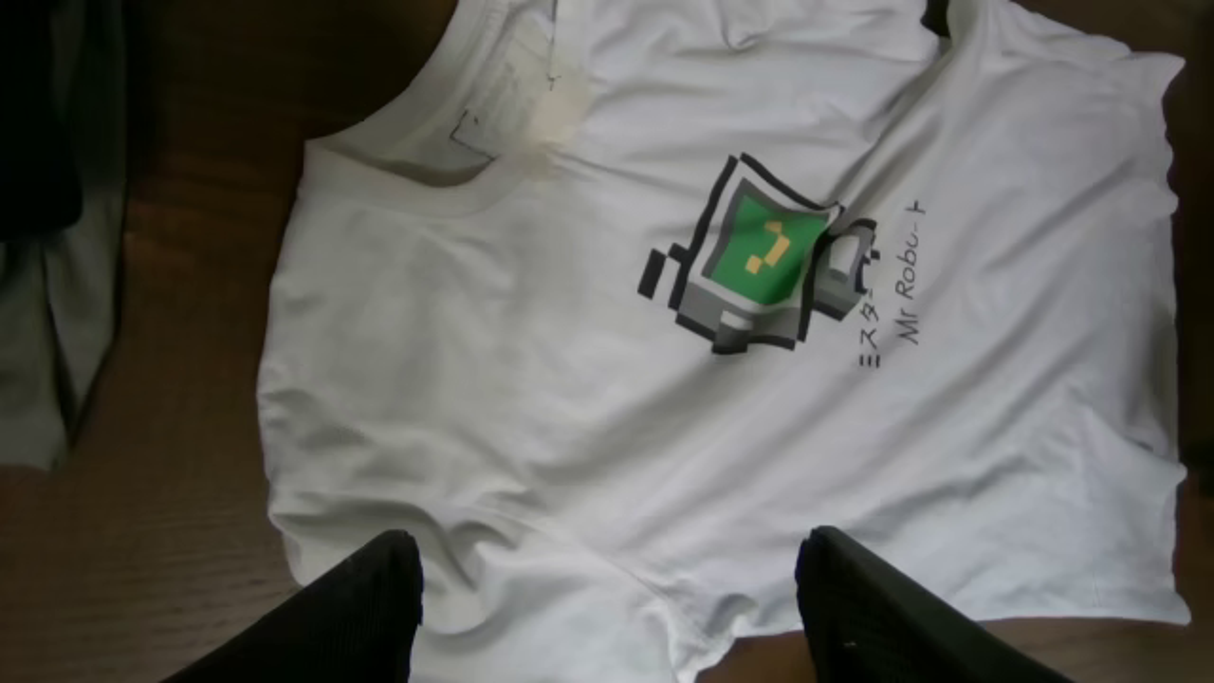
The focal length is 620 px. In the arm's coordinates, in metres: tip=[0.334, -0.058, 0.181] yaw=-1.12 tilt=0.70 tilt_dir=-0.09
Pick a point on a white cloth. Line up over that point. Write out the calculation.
White cloth: at (513, 414)
Where the gripper would land: (433, 467)
Error right in the image ≈ 0.035 m
Error up in the image ≈ 0.024 m
Image right, in the arm's axes = (cos(yaw), sin(yaw)) = (cos(-1.12), sin(-1.12)) = (0.436, -0.900)
Image up, in the arm's axes = (-sin(yaw), cos(yaw)) = (0.900, 0.436)
Move = error right × image right + error up × image up = 0.035 × (0.436, -0.900) + 0.024 × (0.900, 0.436) = (0.037, -0.021) m
Target = tip + move = (0.334, -0.058) + (0.037, -0.021) = (0.371, -0.079) m
Distance to move = √(0.037² + (-0.021)²) = 0.043 m
Already lined up (within 0.02 m)? 0.043 ≥ 0.02, so no
